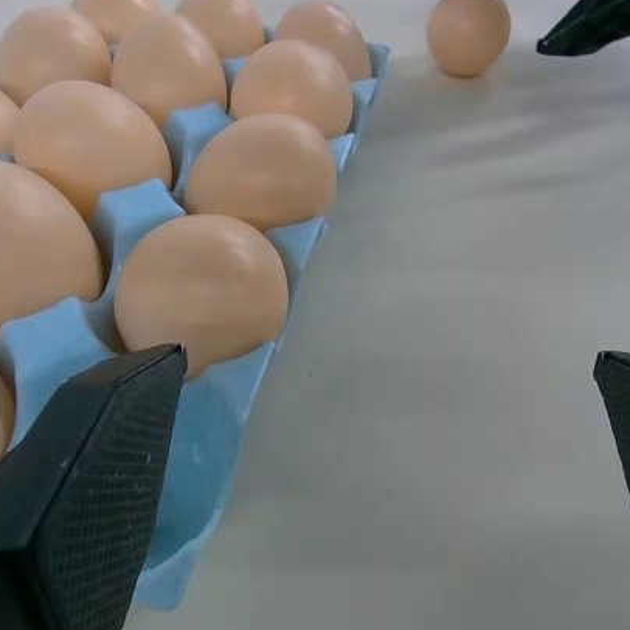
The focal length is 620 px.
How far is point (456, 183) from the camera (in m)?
0.244
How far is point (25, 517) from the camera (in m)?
0.057
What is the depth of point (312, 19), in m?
0.230
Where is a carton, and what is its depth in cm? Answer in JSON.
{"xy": [218, 407], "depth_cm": 12.9}
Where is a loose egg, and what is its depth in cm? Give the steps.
Pixel: (469, 30)
Opposite edges: (427, 31), (509, 31)
Span in the image = 509 − 427 = 82 px
Real span ≈ 3.8 cm
Distance = focal length × real span / span in the image = 620 × 3.8 / 82 = 28.7 cm
